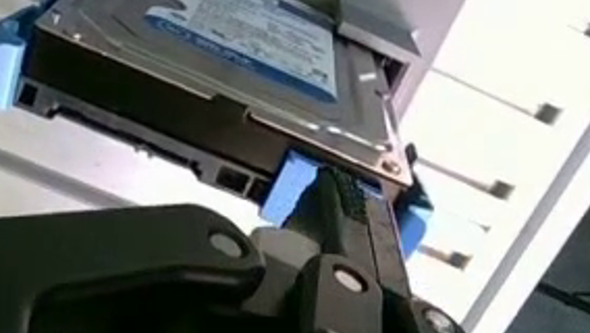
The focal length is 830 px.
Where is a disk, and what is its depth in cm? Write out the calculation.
Pixel: (225, 42)
Endpoints: (52, 10), (402, 149)
Size in pixels = √((402 − 52)² + (149 − 10)²) = 377 px
Actual size ≈ 9.7 cm
Depth = focal length × actual size ÷ size in pixels = 830 × 9.7 ÷ 377 = 21.4 cm
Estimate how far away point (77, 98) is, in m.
0.20
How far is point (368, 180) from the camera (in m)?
0.21
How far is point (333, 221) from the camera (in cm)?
14.8
